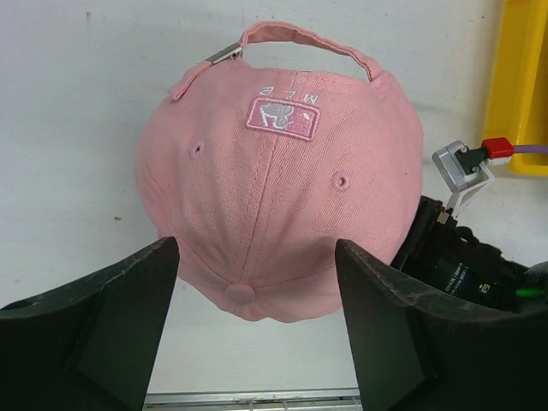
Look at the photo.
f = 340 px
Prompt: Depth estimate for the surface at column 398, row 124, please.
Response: 172 millimetres

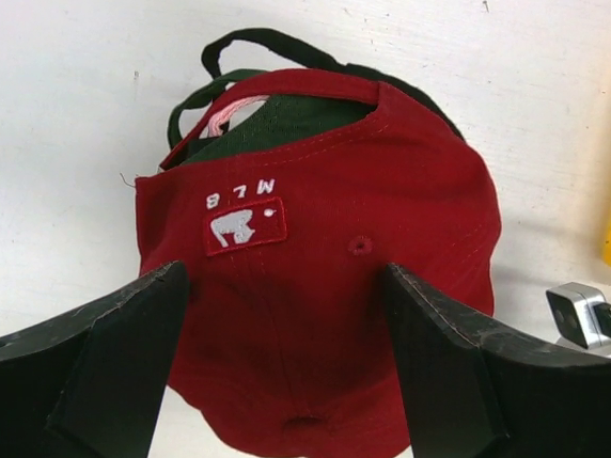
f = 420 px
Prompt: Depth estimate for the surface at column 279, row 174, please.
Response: 152 millimetres

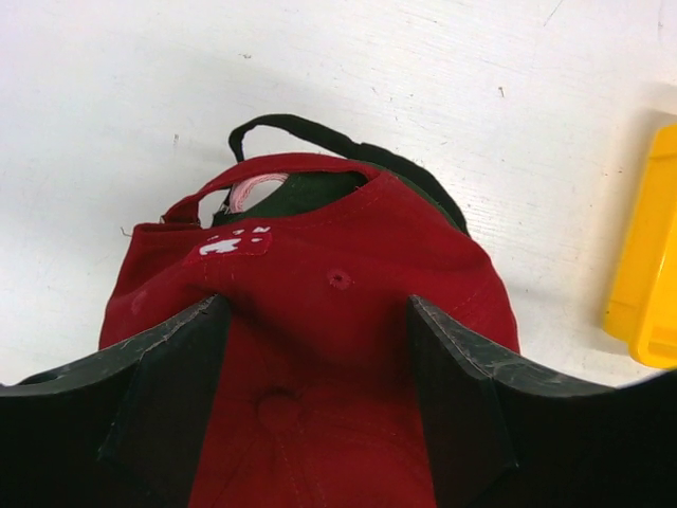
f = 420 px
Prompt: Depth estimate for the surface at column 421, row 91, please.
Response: 400 millimetres

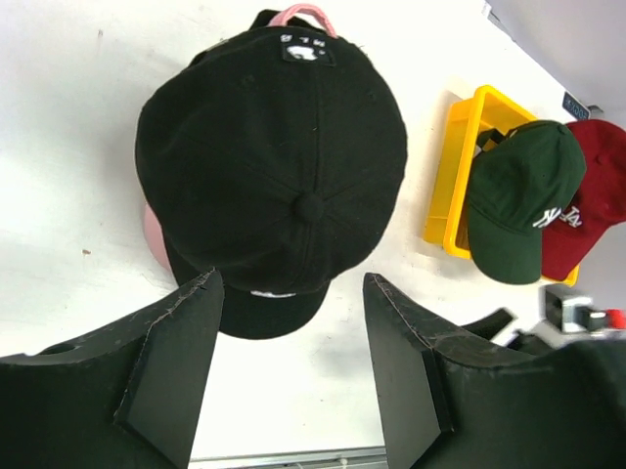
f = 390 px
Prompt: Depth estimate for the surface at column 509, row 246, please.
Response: 538 millimetres

